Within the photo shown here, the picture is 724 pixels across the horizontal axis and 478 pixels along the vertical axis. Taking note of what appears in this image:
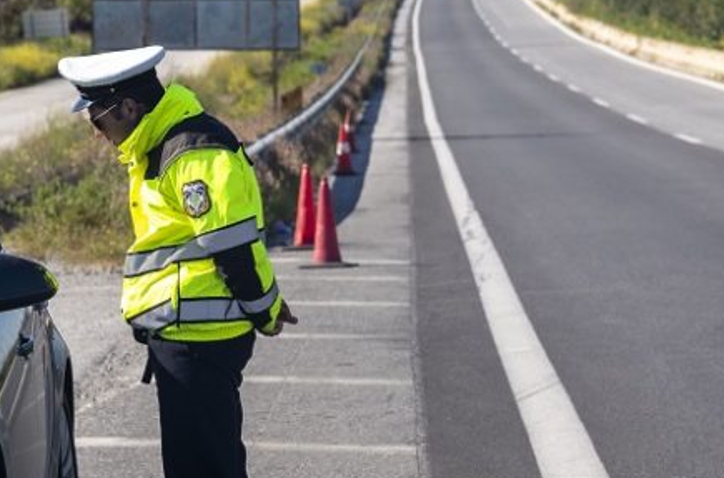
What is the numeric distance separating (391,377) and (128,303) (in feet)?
17.7

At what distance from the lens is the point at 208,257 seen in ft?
18.8

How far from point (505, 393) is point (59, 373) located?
13.4 ft

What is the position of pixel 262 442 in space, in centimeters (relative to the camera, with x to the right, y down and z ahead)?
(-44, 89, 927)

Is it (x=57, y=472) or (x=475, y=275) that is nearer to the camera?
(x=57, y=472)

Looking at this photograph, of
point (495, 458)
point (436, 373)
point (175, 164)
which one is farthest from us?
point (436, 373)

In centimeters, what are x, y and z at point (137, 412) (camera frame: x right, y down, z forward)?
(-106, 82, 1001)

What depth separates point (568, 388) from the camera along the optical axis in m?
10.6

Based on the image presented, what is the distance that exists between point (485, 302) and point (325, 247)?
2900 millimetres

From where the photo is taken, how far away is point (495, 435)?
30.8ft

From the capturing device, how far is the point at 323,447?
9.14 meters

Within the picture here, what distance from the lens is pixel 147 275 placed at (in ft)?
19.1

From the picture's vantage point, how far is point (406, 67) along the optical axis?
2868 inches

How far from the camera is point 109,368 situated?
37.1 feet

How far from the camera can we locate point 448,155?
3207 cm

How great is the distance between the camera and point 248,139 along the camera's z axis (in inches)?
1057

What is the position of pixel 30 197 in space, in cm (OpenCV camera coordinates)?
(-332, -42, 2128)

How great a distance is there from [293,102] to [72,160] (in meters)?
13.1

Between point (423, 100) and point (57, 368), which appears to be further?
point (423, 100)

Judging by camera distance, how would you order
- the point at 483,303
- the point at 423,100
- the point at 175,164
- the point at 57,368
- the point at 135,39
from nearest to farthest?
the point at 175,164
the point at 57,368
the point at 483,303
the point at 135,39
the point at 423,100

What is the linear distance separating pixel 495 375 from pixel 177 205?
18.3 ft

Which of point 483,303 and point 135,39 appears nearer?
point 483,303

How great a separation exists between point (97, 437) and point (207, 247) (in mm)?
3816
